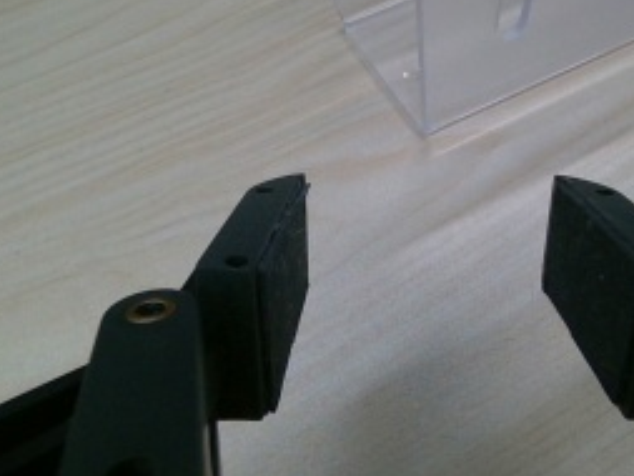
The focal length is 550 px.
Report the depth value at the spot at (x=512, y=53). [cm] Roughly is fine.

about 15 centimeters

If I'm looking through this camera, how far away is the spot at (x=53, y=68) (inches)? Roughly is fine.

about 9 inches

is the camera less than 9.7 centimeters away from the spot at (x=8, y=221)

no

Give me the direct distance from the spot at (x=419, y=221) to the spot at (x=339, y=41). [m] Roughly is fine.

about 0.08 meters

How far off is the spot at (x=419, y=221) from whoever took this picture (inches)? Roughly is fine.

about 6 inches

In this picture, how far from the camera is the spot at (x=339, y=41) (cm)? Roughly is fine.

about 20 centimeters

